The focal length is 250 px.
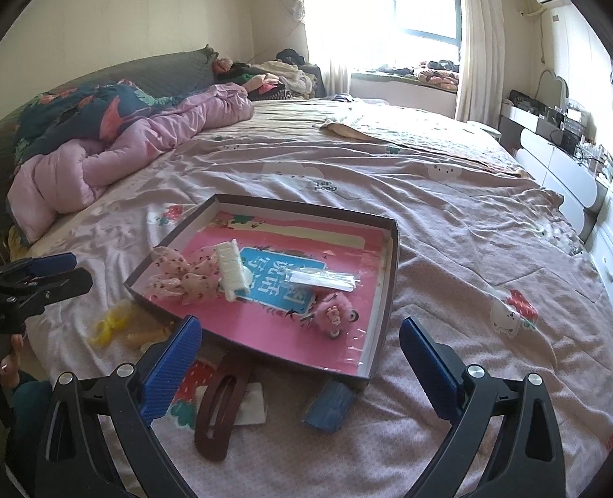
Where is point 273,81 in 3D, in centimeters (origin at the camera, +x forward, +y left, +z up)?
(174.5, 27.0, 143.7)

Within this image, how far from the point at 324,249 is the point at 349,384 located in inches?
7.62

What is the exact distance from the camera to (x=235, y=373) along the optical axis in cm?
18.6

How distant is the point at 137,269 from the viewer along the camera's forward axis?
10.46 inches

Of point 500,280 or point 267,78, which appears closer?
point 500,280

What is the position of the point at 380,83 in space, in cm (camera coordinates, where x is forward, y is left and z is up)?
(214.1, -81.6, 178.9)

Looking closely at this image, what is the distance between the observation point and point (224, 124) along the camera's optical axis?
3.387 ft

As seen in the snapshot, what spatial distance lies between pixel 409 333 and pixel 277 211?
1.023ft

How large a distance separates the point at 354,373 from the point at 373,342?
0.036m

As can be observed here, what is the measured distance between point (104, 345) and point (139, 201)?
0.392 meters

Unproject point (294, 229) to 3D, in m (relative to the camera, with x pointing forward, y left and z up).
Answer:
(0.367, 0.018, 0.029)

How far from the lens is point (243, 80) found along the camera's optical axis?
167.1 centimetres

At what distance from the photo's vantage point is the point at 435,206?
1.329 feet

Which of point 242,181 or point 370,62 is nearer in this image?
point 242,181

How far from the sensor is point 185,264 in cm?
28.3

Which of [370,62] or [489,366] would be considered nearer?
[489,366]

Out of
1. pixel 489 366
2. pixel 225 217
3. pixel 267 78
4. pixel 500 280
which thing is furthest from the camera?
pixel 267 78

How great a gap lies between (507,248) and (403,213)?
196 mm

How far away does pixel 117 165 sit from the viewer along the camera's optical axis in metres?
0.600

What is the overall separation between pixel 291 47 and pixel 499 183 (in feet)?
8.943

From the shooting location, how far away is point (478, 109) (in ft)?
5.650

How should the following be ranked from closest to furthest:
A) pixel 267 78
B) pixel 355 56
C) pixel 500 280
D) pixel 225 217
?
pixel 500 280, pixel 225 217, pixel 267 78, pixel 355 56

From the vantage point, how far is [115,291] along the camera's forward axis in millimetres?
273
